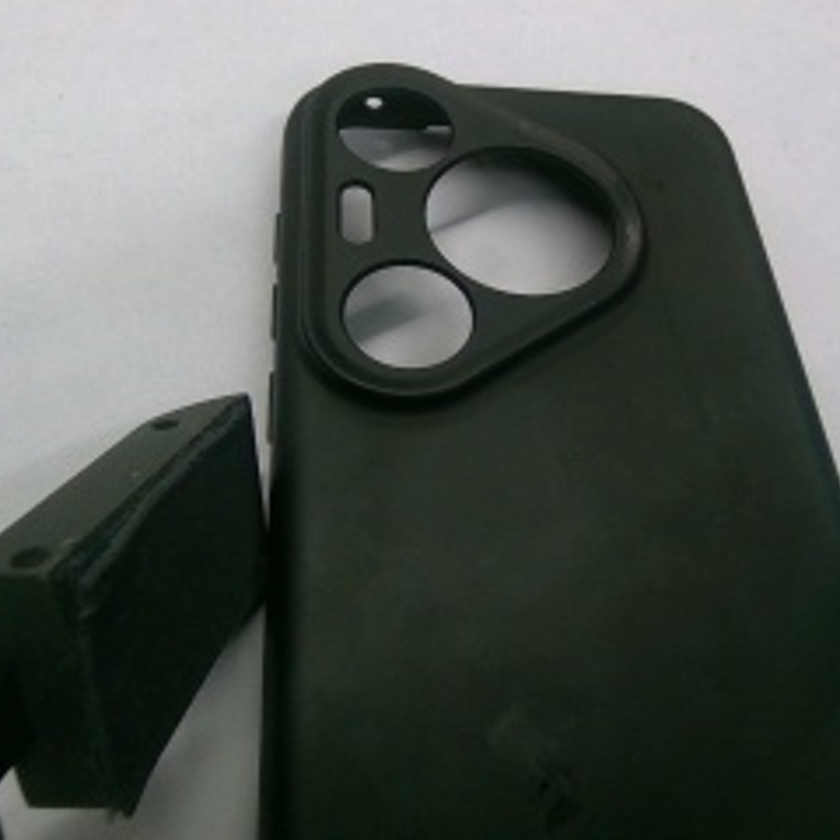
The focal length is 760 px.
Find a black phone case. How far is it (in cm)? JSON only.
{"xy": [582, 656], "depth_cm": 9.2}
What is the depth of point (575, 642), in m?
0.092
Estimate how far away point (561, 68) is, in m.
0.156
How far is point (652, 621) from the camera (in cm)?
9.5
